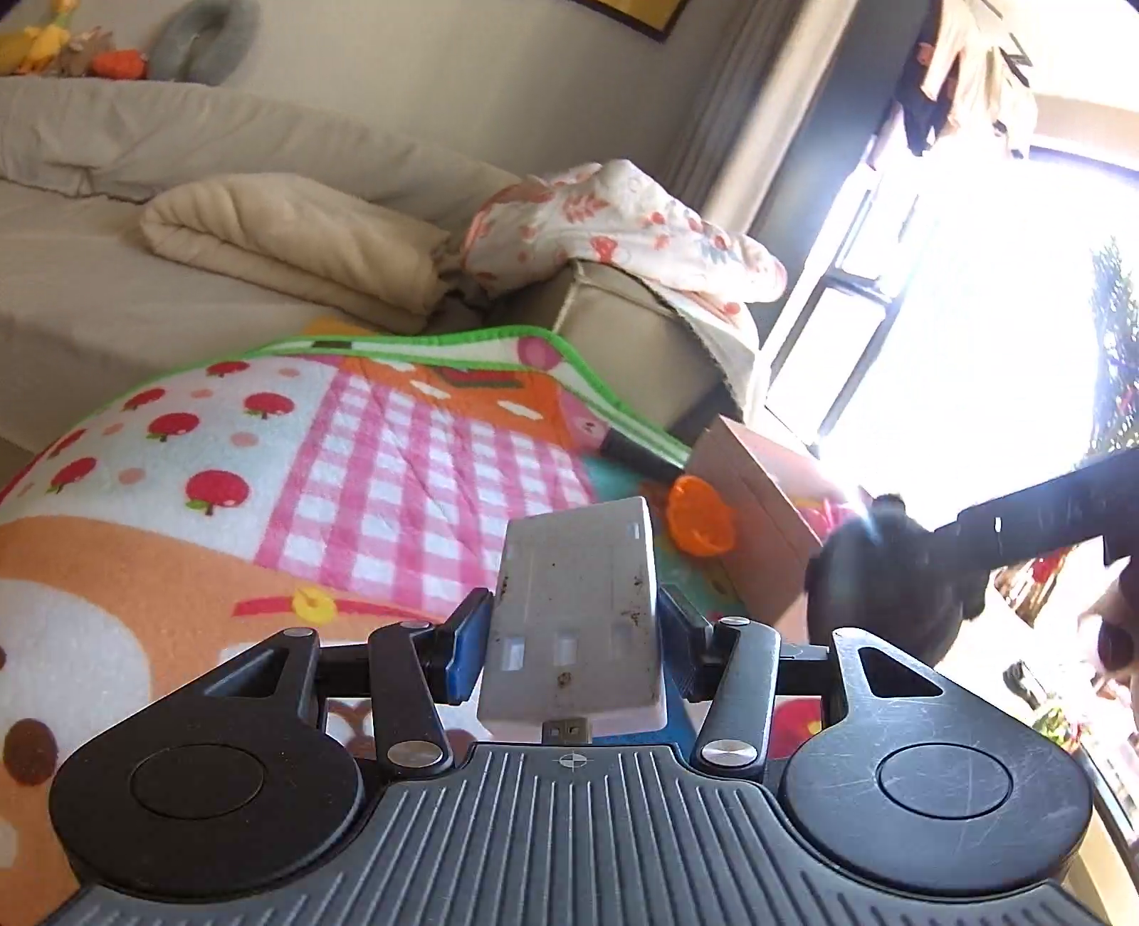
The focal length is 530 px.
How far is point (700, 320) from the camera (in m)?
0.522
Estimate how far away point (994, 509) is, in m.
0.172
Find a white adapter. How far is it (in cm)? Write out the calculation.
Pixel: (576, 612)
Edges: (490, 625), (657, 614)
Apparent size = √((657 − 490)² + (625 − 614)²) = 167 px
Physical size ≈ 4.0 cm
Distance from the camera = focal length × physical size ÷ apparent size = 530 × 4.0 ÷ 167 = 12.7 cm
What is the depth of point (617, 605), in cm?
12.1
